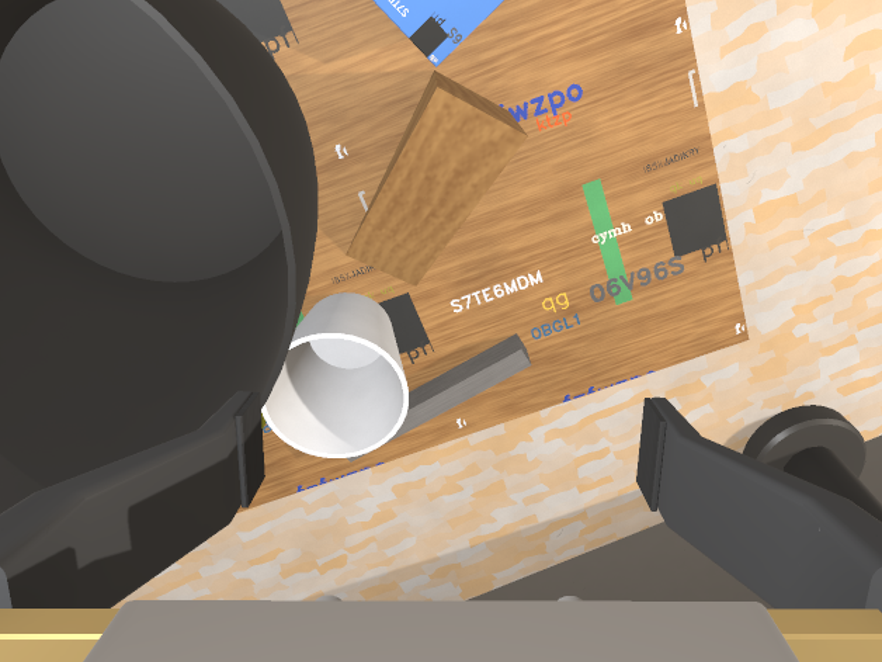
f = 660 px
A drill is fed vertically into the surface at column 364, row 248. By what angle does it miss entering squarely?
31°
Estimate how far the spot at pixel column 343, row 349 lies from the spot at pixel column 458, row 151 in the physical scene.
17.1 centimetres
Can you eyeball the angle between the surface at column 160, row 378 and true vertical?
7°
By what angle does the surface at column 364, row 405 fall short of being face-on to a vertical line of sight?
81°
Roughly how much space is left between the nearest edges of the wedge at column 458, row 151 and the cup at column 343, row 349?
2.0 centimetres
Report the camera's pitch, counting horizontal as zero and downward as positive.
62°
